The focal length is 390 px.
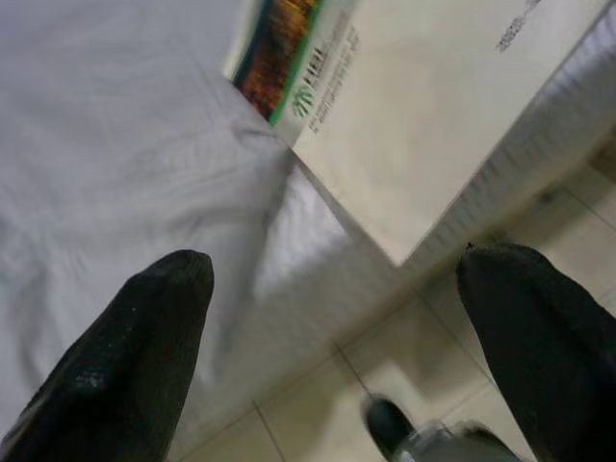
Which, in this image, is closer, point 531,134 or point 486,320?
point 486,320

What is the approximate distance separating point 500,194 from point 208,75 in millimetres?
362

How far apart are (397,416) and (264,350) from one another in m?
0.401

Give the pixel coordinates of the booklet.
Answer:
[423, 126]

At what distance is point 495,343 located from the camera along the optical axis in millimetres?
85

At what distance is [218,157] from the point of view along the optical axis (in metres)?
0.319

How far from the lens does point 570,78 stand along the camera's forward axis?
360 mm

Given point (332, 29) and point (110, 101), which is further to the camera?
point (110, 101)

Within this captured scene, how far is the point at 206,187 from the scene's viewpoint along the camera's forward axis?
1.022ft

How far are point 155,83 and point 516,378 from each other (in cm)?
44.5

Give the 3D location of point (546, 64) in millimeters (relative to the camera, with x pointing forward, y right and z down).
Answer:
(182, 110, -79)

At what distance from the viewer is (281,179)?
0.337 meters

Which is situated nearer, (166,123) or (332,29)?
(332,29)

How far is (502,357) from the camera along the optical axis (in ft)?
0.269

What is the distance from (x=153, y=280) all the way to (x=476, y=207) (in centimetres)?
43.6

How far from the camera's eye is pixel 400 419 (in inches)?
26.85

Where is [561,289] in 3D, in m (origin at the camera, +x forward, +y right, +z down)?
(0.071, 0.046, 0.011)

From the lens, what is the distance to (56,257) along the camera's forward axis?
1.006ft
